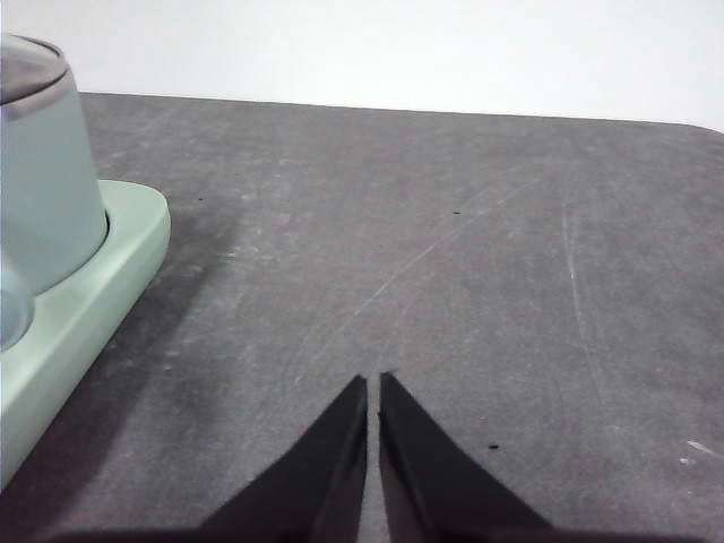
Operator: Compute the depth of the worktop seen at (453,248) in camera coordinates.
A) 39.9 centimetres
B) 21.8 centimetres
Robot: A
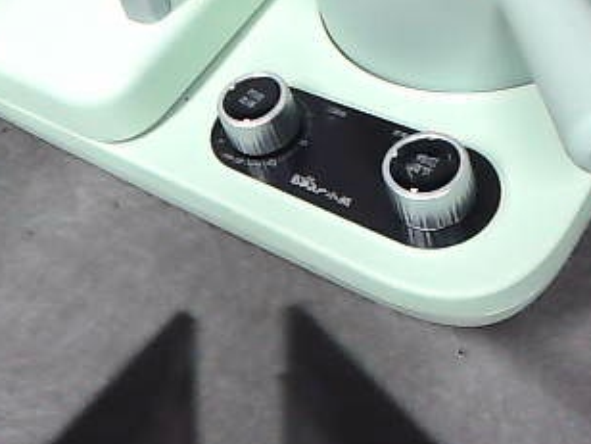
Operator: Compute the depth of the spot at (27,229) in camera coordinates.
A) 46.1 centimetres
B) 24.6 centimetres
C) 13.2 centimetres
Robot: A
